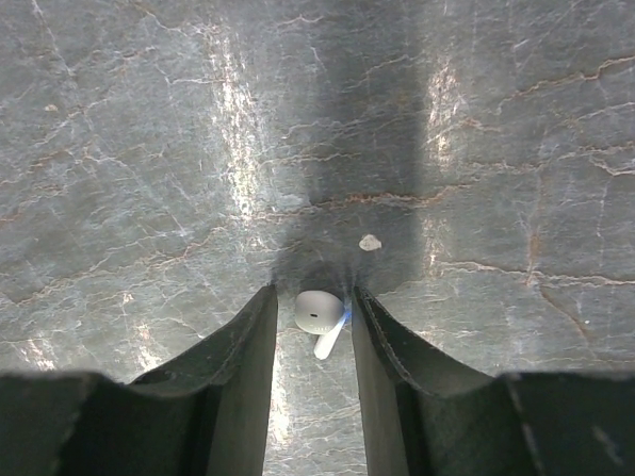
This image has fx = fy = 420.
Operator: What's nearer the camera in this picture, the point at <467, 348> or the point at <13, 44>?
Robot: point at <13, 44>
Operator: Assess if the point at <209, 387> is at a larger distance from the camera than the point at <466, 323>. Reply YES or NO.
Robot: NO.
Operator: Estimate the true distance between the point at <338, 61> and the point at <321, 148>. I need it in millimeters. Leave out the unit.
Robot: 26
